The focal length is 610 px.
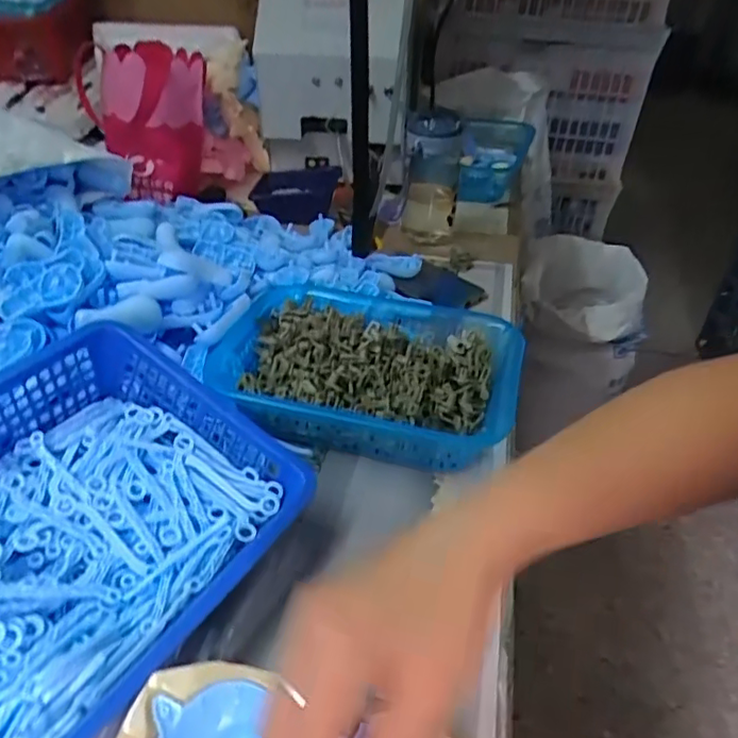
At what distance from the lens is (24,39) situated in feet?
3.54

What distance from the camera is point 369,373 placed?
0.56 meters

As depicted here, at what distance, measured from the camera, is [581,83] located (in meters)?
1.58

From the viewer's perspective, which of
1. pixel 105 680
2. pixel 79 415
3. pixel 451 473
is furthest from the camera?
pixel 451 473

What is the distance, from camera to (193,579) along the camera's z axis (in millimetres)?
382

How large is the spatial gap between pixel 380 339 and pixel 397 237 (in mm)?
337

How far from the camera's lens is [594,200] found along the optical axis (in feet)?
5.86

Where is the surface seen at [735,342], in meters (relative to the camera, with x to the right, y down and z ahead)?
(0.842, -0.060, 1.402)

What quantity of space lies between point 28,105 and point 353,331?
2.895ft

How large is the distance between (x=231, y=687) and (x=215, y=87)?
3.075 feet

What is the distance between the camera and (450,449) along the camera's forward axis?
464 millimetres

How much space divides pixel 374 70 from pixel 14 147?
45.3 cm

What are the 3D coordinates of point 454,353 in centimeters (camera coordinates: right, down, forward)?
(8.0, -1.4, 57.2)

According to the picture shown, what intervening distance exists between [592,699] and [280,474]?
906mm

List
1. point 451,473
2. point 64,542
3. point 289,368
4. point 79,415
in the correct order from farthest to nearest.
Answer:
point 289,368
point 451,473
point 79,415
point 64,542

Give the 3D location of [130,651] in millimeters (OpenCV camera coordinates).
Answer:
(-133, 157, 340)

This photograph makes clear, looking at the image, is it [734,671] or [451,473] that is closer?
[451,473]

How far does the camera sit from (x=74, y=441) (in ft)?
1.44

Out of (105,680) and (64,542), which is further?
(64,542)

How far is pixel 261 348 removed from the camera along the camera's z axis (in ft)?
1.88

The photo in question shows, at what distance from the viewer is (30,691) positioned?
31.0 centimetres

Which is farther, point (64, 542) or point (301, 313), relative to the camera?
point (301, 313)

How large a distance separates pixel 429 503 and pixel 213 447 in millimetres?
172
